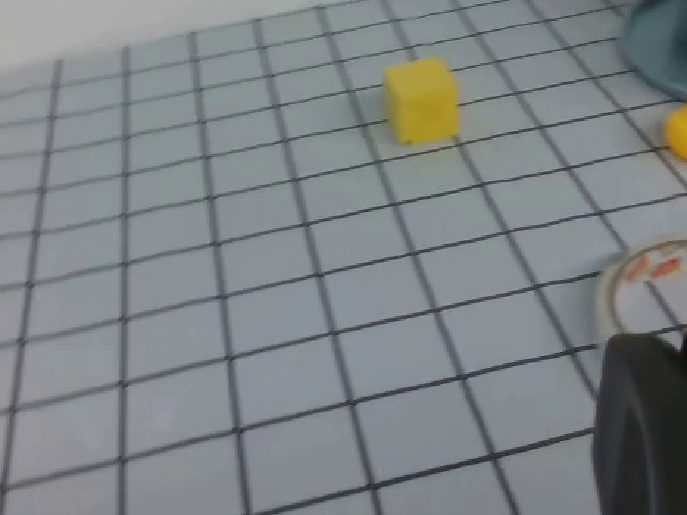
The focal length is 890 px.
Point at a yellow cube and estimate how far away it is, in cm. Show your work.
Position in the image: (418, 87)
Edges: (417, 61), (427, 141)
Size in pixels = √((427 - 417)² + (141 - 61)²) = 81 px
Physical size ≈ 4.5 cm
Distance = focal length · physical size / size in pixels = 890 · 4.5 / 81 = 49.4 cm
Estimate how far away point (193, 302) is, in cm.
41.9
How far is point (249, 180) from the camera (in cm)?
48.7
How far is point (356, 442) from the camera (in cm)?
34.7
